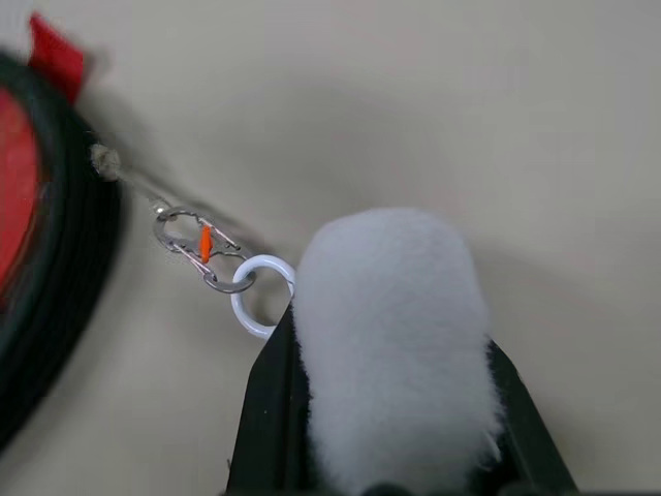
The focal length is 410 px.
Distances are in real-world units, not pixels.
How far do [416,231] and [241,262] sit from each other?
0.213 feet

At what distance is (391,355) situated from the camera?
6.2 centimetres

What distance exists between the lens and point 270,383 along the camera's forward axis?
6.7 centimetres

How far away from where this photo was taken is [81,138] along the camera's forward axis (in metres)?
0.13

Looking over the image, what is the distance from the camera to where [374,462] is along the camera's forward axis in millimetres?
57

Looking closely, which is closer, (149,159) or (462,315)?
(462,315)

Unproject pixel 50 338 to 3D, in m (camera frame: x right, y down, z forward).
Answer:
(-0.077, 0.025, 0.113)

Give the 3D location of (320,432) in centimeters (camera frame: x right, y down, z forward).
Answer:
(-0.1, 2.8, 6.2)

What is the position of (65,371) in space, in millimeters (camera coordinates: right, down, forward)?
(-77, 37, 119)

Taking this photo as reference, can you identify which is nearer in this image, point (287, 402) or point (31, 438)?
point (287, 402)

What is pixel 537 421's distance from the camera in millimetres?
64

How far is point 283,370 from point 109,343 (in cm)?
7.5

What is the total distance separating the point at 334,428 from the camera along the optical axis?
6.0 centimetres

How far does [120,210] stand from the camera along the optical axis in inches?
5.22

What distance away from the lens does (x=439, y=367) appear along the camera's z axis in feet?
0.20

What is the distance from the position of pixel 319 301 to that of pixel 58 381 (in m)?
0.09

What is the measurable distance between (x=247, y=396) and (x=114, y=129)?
126 millimetres

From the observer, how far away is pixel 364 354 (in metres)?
0.06

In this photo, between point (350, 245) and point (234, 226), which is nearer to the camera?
point (350, 245)
